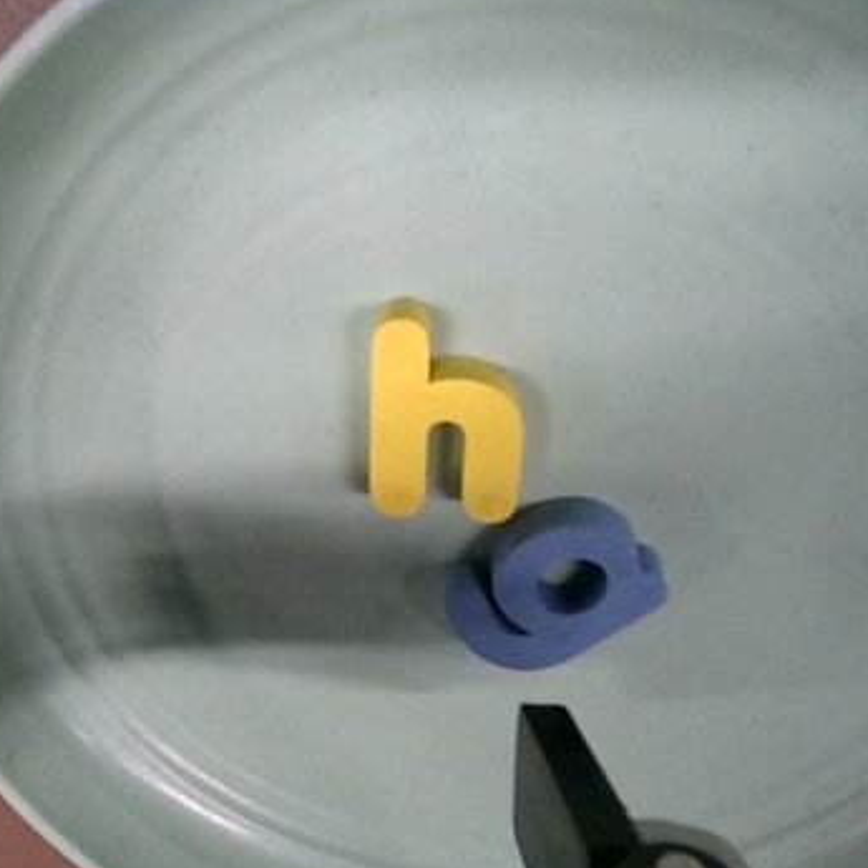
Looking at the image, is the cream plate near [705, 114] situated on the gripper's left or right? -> Right
